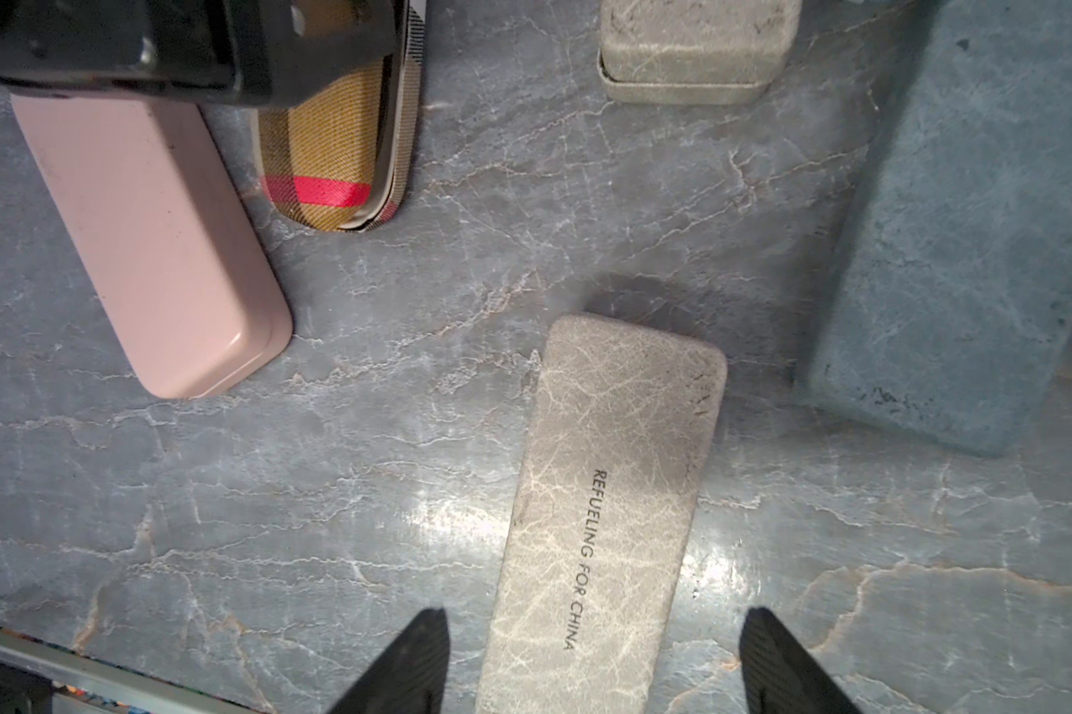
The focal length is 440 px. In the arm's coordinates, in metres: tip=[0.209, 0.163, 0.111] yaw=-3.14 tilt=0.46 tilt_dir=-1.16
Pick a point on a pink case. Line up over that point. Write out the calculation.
Pink case: pixel (135, 174)
Going straight down, the gripper lands at: (626, 528)
Error right in the image ≈ -0.225 m
Error up in the image ≈ 0.132 m
Image right, in the arm's axes = (cos(yaw), sin(yaw)) = (cos(-3.14), sin(-3.14)) = (-1.000, -0.002)
Image up, in the arm's axes = (-sin(yaw), cos(yaw)) = (0.002, -1.000)
Move = error right × image right + error up × image up = -0.225 × (-1.000, -0.002) + 0.132 × (0.002, -1.000) = (0.225, -0.132) m
New position = tip + move = (0.209, 0.163) + (0.225, -0.132) = (0.434, 0.031) m
Length of the move = √(0.225² + (-0.132)²) = 0.261 m
Lined up to begin with (within 0.02 m)? 0.261 ≥ 0.02, so no
